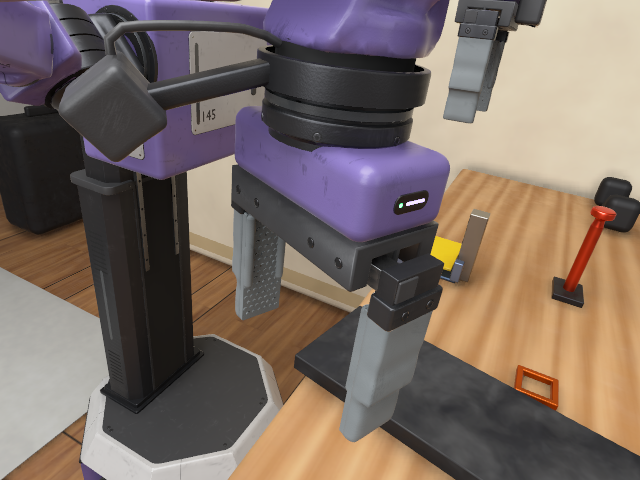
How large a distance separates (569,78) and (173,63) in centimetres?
110.9

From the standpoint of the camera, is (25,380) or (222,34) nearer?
(222,34)

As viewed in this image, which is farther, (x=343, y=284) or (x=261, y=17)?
(x=261, y=17)

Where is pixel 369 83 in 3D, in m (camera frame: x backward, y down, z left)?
(-0.146, -0.053, -0.017)

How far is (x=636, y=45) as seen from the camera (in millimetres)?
1119

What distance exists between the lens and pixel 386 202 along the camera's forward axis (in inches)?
6.05

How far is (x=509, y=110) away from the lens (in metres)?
1.308

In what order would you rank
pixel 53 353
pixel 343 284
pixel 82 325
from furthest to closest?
1. pixel 82 325
2. pixel 53 353
3. pixel 343 284

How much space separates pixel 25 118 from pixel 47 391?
1357 millimetres

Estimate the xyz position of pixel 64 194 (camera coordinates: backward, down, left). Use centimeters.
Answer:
(-221.3, -23.3, 130.7)

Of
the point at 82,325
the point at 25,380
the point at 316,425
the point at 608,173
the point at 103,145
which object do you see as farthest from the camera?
the point at 82,325

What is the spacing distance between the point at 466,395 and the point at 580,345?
0.879 ft

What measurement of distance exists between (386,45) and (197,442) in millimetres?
1059

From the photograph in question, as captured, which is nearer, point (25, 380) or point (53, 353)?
point (25, 380)

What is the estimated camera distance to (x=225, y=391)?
45.04 inches

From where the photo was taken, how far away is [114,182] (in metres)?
0.815

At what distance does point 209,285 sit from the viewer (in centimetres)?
197.8

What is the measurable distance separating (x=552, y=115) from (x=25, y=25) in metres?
1.293

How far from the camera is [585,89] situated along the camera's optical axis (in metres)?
1.203

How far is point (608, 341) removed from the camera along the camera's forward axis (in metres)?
0.679

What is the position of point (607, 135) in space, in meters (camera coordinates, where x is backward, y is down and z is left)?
(-1.221, -0.295, -0.811)

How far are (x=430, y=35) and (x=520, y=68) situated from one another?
1.289m

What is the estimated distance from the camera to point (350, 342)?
0.577 m
